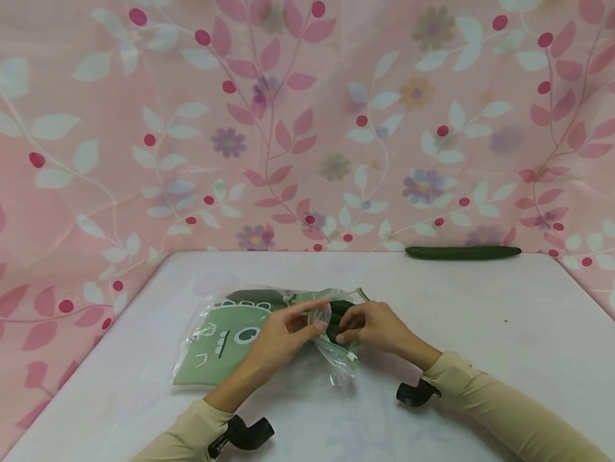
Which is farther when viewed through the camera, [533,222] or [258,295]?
[533,222]

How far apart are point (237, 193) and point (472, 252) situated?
0.61 metres

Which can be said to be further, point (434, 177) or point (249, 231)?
point (249, 231)

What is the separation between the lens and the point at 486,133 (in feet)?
1.92

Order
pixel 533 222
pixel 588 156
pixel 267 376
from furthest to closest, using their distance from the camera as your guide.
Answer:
1. pixel 533 222
2. pixel 588 156
3. pixel 267 376

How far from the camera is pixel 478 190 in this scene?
656 millimetres

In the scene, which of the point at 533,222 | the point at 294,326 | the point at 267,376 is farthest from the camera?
the point at 533,222

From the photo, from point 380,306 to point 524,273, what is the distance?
426 mm

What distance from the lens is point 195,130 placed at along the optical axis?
64.5 cm

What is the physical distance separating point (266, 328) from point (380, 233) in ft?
1.39

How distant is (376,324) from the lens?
0.46 metres

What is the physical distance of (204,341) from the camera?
0.54 m

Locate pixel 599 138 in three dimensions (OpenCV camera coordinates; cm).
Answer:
(58.1, -20.7, 52.8)

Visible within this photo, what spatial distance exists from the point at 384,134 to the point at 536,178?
1.234 ft

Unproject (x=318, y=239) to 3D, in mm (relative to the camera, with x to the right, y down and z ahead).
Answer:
(31, 23, 782)

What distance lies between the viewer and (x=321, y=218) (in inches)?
29.57

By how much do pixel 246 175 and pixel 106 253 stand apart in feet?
0.99

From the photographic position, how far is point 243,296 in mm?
624

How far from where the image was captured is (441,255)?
0.74m

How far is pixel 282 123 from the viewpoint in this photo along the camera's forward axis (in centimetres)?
59.1

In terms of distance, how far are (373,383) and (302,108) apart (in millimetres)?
551

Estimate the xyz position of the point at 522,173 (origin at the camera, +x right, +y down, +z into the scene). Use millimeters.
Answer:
(489, -147, 627)

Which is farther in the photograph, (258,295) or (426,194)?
(426,194)
